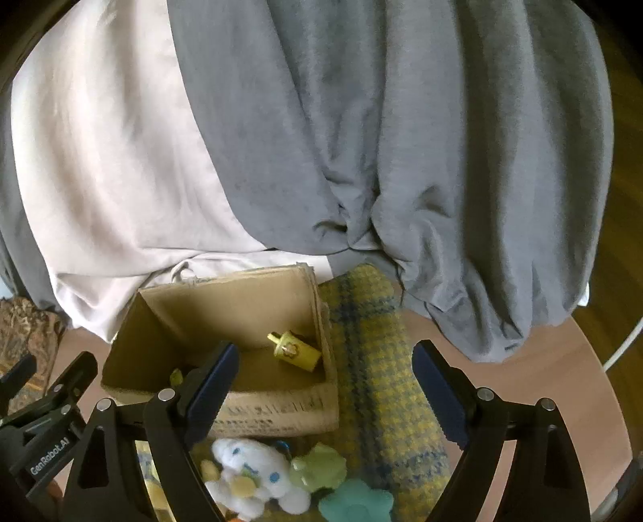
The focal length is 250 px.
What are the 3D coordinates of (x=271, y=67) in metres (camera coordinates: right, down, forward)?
(-0.060, -0.232, 0.197)

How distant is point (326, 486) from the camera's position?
192 millimetres

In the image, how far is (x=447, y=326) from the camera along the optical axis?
353 mm

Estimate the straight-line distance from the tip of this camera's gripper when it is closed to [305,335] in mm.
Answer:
225

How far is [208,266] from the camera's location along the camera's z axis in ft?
1.458

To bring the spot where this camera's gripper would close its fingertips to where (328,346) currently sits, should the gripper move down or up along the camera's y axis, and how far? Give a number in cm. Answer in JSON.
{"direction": "down", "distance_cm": 2.1}

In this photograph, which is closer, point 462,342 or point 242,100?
point 242,100

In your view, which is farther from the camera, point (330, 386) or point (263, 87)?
point (263, 87)

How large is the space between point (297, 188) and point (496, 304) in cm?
34.1

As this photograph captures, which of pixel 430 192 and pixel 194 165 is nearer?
pixel 430 192

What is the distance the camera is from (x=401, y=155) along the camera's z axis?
0.801 feet

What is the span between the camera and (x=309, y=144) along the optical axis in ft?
0.908

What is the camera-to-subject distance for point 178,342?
12.58 inches

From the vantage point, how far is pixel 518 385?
10.66 inches

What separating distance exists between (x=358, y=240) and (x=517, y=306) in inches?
11.44

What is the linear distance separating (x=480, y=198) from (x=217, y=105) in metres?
0.409

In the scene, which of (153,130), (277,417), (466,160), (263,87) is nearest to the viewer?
(277,417)

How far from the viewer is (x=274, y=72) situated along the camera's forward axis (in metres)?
0.203

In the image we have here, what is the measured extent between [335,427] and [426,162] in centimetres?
32.4

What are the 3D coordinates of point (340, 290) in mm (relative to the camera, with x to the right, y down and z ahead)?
(29, 26, 459)

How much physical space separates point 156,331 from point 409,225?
1.273 feet

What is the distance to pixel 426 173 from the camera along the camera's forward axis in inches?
10.22

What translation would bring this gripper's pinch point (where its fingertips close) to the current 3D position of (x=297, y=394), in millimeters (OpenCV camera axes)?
(-21, 48, 33)

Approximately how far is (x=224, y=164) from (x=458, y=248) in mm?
413

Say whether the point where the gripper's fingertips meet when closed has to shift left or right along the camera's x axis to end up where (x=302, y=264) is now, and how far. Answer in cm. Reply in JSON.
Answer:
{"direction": "left", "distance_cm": 2.6}

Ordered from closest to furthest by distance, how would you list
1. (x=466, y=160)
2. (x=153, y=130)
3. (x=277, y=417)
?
(x=277, y=417), (x=153, y=130), (x=466, y=160)

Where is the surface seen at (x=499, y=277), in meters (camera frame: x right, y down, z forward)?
(0.245, 0.002, 0.285)
